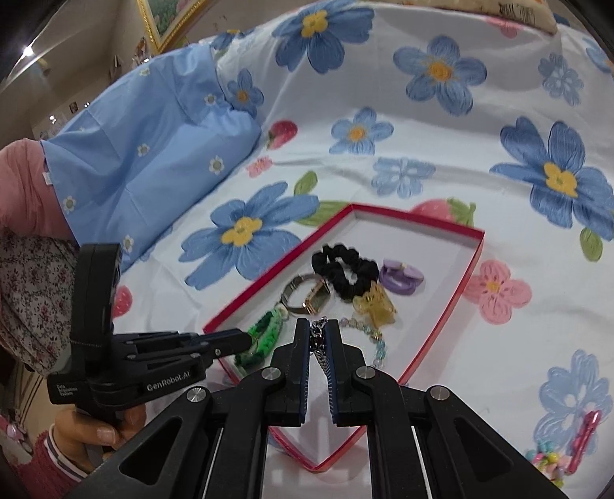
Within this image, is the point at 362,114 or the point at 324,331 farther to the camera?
the point at 362,114

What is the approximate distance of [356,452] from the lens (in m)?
0.133

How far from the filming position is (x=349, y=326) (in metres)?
0.234

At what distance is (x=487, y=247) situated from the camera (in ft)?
0.767

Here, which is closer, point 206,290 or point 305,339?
point 305,339

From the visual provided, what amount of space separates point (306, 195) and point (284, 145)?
0.799ft

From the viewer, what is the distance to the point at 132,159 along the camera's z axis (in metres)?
0.589

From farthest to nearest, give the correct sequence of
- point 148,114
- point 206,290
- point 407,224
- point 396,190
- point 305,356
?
point 148,114, point 396,190, point 206,290, point 407,224, point 305,356

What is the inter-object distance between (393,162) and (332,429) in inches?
16.00

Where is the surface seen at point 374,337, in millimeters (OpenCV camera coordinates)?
(62, 81, 210)

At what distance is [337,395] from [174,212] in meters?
0.630

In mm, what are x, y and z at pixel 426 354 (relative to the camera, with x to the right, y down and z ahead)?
(104, 90, 179)

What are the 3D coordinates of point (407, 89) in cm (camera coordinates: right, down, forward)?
(19.4, -32.0, 37.5)

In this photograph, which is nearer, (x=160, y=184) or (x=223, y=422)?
(x=223, y=422)

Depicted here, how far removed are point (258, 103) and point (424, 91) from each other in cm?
47.7

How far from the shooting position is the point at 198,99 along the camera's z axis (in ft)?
2.173

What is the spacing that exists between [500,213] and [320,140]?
0.425m

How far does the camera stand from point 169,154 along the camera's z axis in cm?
59.5

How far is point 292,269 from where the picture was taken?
323mm

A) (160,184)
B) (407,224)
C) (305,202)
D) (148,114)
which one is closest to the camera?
(407,224)

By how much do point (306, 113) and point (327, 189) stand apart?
0.859 feet

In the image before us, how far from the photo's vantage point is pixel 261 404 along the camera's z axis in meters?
0.064

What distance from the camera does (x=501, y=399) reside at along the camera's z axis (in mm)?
118
